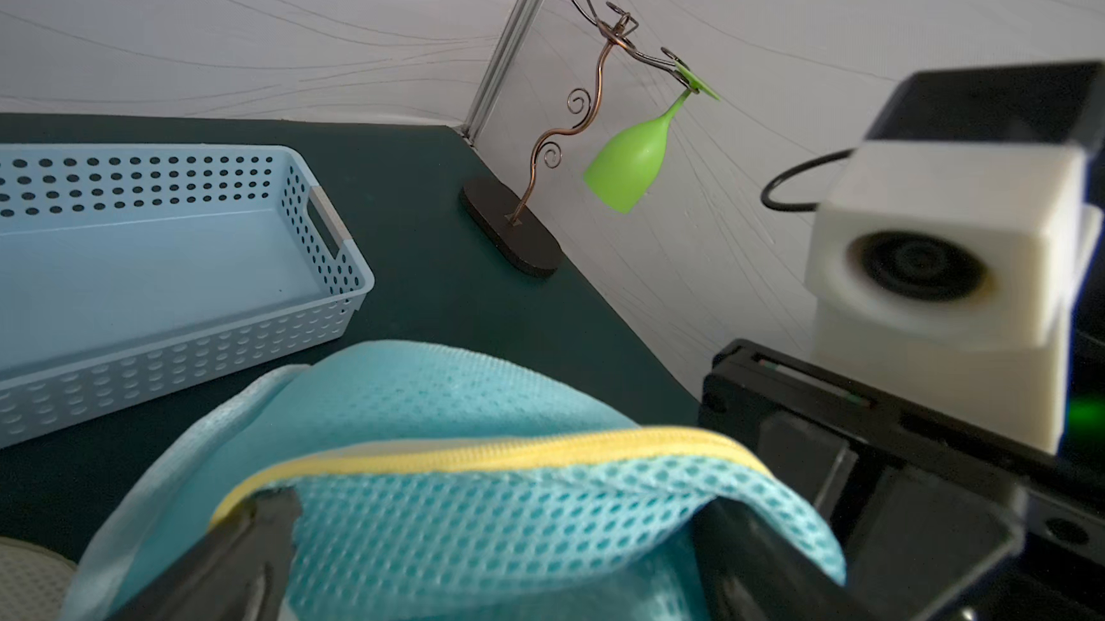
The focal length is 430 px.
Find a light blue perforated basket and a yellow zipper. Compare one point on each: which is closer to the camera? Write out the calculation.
Light blue perforated basket: at (103, 275), depth ≈ 38.4 cm
Yellow zipper: at (604, 447), depth ≈ 8.1 cm
Comparison: 8.1 < 38.4
Closer: yellow zipper
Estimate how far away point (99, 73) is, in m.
0.500
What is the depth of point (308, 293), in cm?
47.0
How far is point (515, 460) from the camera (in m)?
0.081
